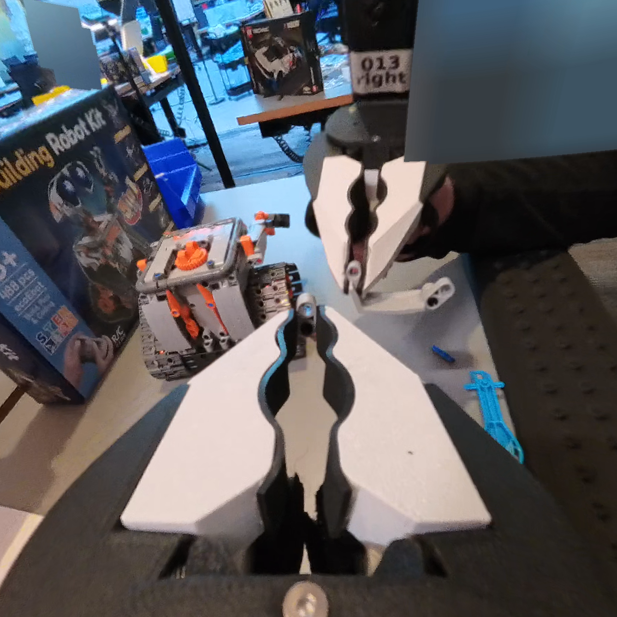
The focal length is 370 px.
Operator: Can you tell how far the spot at x=479, y=449 is from the camera (cm)?
Robot: approx. 7.3cm
Operator: So how far away from us is the spot at x=258, y=286 in this picture (cm)?
Robot: approx. 35.2cm
Operator: the spot at x=521, y=550 vs the spot at x=44, y=413, which is further away
Robot: the spot at x=44, y=413
Operator: What is the depth value of the spot at x=394, y=181 (cm)?
Robot: approx. 22.7cm
Operator: Give the depth of the spot at x=499, y=374 relative to the camera. (Unit: cm)
Robot: approx. 29.8cm
Operator: What depth would a depth sensor at the camera report for the spot at x=195, y=107 (cm)?
Robot: approx. 151.8cm
